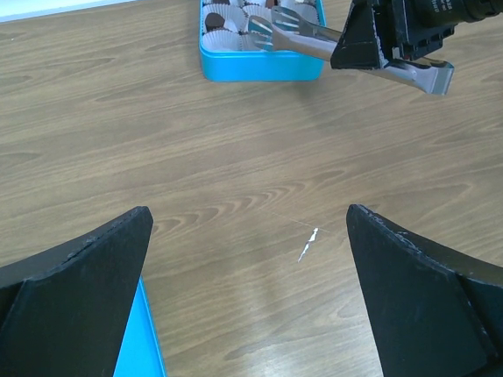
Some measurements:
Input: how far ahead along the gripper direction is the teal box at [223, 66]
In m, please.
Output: 0.346
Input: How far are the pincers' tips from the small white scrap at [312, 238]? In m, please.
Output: 0.297
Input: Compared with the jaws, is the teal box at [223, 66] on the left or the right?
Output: left
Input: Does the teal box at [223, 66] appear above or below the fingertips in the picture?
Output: above
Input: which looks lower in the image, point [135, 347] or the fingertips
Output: point [135, 347]
